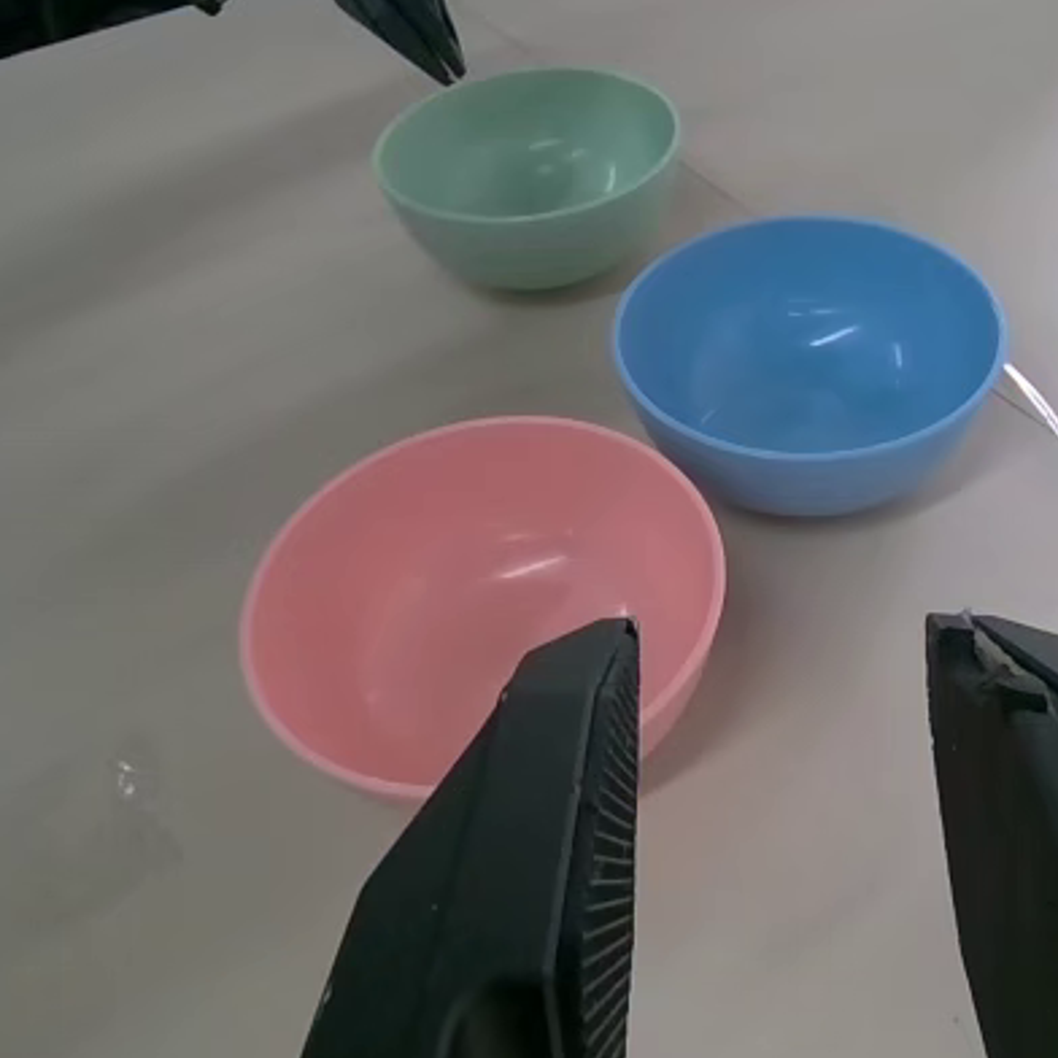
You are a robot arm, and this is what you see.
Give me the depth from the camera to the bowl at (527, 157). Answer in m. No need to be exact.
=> Its depth is about 0.50 m.
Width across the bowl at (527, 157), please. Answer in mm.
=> Something like 120 mm.
